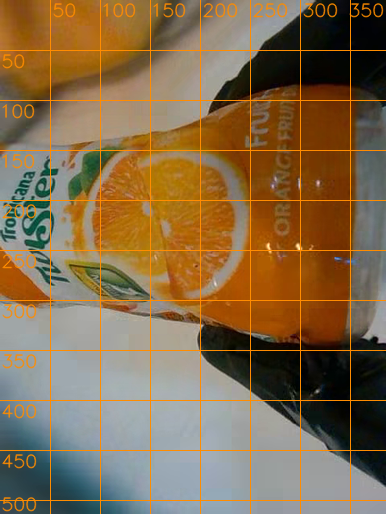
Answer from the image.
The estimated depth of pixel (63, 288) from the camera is 89 mm.
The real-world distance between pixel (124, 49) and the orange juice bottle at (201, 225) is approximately 116 mm.
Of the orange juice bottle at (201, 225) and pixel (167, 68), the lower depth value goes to the orange juice bottle at (201, 225).
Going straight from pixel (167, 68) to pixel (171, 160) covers 115 mm.
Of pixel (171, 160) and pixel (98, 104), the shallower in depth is pixel (171, 160).
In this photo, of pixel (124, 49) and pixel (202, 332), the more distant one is pixel (124, 49).
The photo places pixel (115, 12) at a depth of 126 mm.
